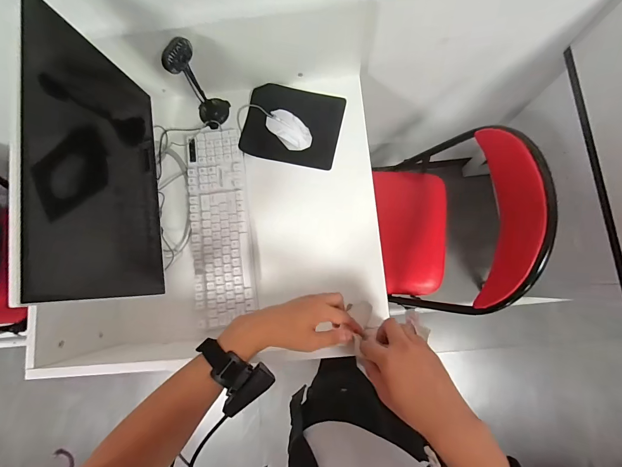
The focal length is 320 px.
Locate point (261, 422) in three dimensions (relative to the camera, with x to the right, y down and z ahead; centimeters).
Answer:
(-19.2, 73.1, 125.0)

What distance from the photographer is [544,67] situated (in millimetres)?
775

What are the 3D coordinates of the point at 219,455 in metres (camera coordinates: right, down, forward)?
(-0.341, 0.827, 1.206)

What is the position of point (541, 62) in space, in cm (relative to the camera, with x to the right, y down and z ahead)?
(54.0, -40.2, 76.0)

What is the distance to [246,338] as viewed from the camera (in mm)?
406

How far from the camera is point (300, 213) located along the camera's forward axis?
2.343 feet

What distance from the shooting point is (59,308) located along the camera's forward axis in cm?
53.1

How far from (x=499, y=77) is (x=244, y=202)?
71.4 cm

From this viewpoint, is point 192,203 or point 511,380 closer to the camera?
point 192,203

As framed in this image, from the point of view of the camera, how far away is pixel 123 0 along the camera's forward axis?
1.861 ft

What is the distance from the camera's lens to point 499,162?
0.731 meters

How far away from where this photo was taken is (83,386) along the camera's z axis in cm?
127.3

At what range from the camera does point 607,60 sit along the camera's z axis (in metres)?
0.623

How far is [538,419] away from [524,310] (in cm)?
42.7

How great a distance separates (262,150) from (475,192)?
1021 mm

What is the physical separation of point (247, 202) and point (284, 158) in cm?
12.5

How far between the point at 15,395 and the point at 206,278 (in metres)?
1.111

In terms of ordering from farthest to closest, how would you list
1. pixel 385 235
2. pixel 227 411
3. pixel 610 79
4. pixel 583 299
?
pixel 583 299 → pixel 385 235 → pixel 610 79 → pixel 227 411

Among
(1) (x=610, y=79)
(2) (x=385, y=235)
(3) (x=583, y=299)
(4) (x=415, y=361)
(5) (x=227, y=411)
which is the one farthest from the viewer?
(3) (x=583, y=299)

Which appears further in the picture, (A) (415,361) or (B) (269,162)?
(B) (269,162)

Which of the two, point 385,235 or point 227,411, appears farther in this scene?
point 385,235

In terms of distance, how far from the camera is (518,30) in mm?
687

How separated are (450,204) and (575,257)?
20.83 inches
